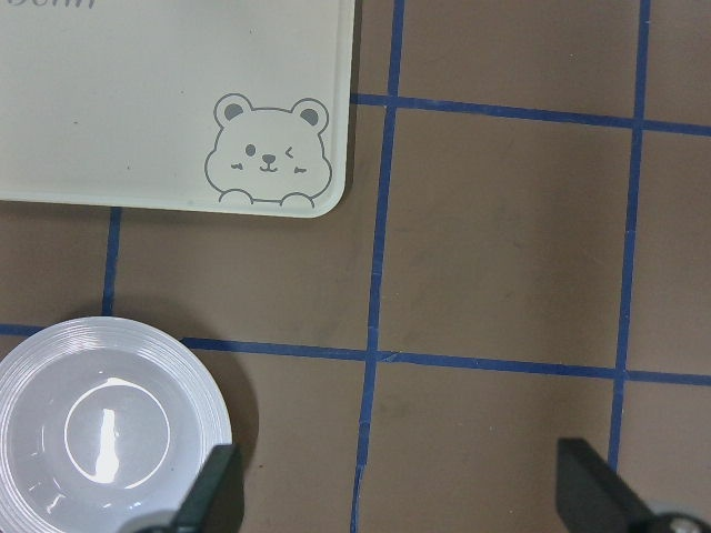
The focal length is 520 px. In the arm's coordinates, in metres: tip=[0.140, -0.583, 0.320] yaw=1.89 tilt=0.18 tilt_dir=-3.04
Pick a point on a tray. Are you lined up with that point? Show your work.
Tray: pixel (159, 104)
Going straight down, the gripper lands at: (358, 351)
Gap right in the picture ≈ -0.180 m
Gap up in the picture ≈ 0.231 m
Picture right, in the arm's axes = (cos(yaw), sin(yaw)) = (cos(1.89), sin(1.89)) = (-0.314, 0.949)
Picture up, in the arm's axes = (-sin(yaw), cos(yaw)) = (-0.949, -0.314)
Move = gap right * picture right + gap up * picture up = -0.180 * (-0.314, 0.949) + 0.231 * (-0.949, -0.314) = (-0.163, -0.243) m
New position = tip + move = (0.140, -0.583) + (-0.163, -0.243) = (-0.023, -0.826) m
Length of the move = sqrt((-0.163)^2 + (-0.243)^2) = 0.293 m
Lined up (within 0.02 m)? 0.293 >= 0.02, so no
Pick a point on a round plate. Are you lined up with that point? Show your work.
Round plate: pixel (114, 416)
Going straight down, the gripper lands at: (358, 351)
Gap right in the picture ≈ -0.223 m
Gap up in the picture ≈ -0.054 m
Picture right, in the arm's axes = (cos(yaw), sin(yaw)) = (cos(1.89), sin(1.89)) = (-0.314, 0.949)
Picture up, in the arm's axes = (-sin(yaw), cos(yaw)) = (-0.949, -0.314)
Move = gap right * picture right + gap up * picture up = -0.223 * (-0.314, 0.949) + (-0.054) * (-0.949, -0.314) = (0.121, -0.195) m
New position = tip + move = (0.140, -0.583) + (0.121, -0.195) = (0.261, -0.778) m
Length of the move = sqrt(0.121^2 + (-0.195)^2) = 0.229 m
Lined up (within 0.02 m)? 0.229 >= 0.02, so no
